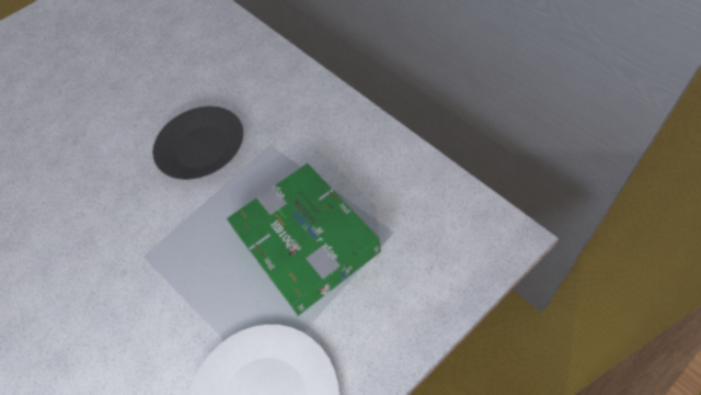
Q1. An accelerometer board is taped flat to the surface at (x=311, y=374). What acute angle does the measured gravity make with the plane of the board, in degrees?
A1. approx. 74 deg

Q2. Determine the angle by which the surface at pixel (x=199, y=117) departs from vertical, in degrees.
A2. approx. 62 deg

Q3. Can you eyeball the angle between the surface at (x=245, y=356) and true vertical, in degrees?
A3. approx. 72 deg

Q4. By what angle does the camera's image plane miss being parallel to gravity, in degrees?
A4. approx. 57 deg

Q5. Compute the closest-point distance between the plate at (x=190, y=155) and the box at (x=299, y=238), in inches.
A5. approx. 5.1 in

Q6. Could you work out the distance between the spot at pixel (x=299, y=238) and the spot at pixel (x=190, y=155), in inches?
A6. approx. 13.9 in

